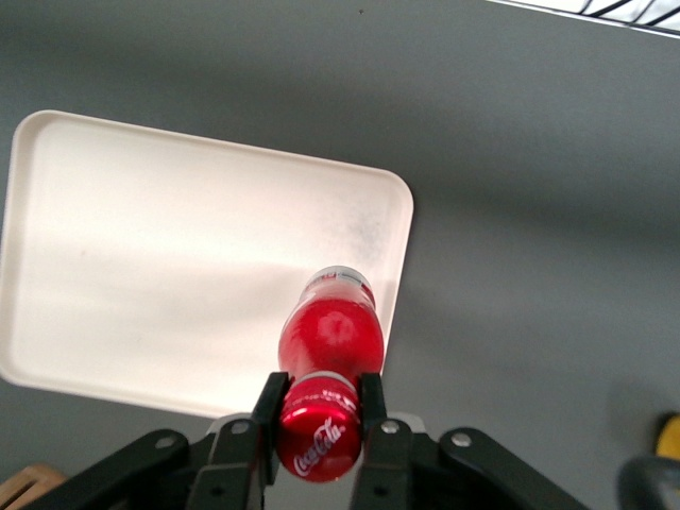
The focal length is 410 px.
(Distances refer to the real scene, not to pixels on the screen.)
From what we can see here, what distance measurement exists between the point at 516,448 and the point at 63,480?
46.4 cm

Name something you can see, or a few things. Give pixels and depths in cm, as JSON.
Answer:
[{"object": "small red coke bottle", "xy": [330, 333], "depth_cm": 16.7}, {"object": "cream tray", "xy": [160, 255], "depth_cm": 39.7}]

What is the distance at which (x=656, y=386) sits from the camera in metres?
0.42

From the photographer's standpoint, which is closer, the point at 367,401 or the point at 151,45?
the point at 367,401

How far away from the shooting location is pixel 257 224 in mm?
397

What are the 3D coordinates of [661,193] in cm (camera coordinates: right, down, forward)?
(31.5, -6.1, 40.4)

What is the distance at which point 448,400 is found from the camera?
41.6 cm

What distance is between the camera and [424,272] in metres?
0.41

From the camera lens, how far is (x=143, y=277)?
1.307 ft

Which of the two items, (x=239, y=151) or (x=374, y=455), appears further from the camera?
(x=239, y=151)

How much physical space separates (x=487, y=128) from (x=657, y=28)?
19.0cm

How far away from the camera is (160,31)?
38.0 centimetres

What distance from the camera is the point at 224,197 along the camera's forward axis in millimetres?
394

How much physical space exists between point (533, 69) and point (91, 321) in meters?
0.50

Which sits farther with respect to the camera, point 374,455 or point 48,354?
point 48,354

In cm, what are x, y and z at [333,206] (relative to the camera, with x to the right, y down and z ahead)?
(-1.2, -4.7, 39.7)

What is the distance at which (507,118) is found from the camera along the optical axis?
395 millimetres

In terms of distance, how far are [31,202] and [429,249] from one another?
38.8 centimetres
